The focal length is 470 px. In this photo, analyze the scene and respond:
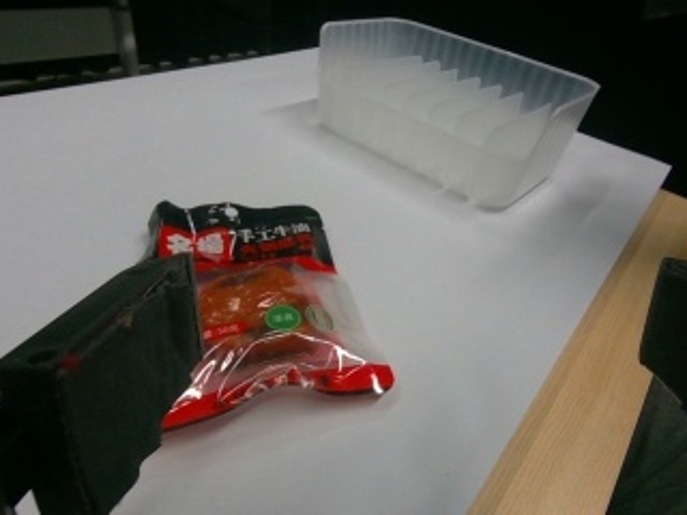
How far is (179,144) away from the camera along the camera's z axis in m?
0.406

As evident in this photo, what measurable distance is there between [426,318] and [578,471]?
0.110 m

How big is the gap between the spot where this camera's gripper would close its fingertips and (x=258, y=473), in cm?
12.3

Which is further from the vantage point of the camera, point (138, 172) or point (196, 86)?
point (196, 86)

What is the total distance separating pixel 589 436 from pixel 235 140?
35.7cm

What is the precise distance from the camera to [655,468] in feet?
0.877

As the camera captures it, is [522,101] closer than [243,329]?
No

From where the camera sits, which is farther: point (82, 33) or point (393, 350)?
point (82, 33)

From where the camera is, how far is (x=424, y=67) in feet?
1.538

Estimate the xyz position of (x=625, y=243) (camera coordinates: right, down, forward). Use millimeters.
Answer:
(229, -11, 361)

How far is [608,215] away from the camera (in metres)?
0.397

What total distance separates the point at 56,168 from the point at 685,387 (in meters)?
0.398

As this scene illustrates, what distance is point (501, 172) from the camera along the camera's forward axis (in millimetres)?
350

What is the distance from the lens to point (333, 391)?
210 millimetres

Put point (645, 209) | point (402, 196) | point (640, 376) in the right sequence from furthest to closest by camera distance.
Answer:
point (645, 209) > point (402, 196) > point (640, 376)

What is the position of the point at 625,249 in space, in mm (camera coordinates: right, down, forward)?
(245, -7, 386)

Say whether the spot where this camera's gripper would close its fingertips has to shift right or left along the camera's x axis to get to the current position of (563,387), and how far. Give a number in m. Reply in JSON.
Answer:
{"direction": "right", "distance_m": 0.111}

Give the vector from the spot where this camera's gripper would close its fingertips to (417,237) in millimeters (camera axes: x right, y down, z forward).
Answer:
(36, -22, 224)

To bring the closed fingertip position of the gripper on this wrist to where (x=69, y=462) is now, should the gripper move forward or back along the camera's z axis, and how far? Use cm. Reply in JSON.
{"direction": "back", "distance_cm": 5.8}

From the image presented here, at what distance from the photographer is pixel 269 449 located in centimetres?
19.9

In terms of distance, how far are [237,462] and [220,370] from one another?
0.126ft

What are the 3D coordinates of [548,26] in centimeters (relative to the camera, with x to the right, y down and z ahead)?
(42.8, -48.2, 93.9)

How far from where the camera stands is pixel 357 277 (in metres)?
0.294

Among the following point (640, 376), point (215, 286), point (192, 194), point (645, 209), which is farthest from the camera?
point (645, 209)

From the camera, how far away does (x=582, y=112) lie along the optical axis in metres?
0.380

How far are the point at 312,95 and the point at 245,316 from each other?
1.235ft

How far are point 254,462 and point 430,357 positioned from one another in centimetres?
10.4
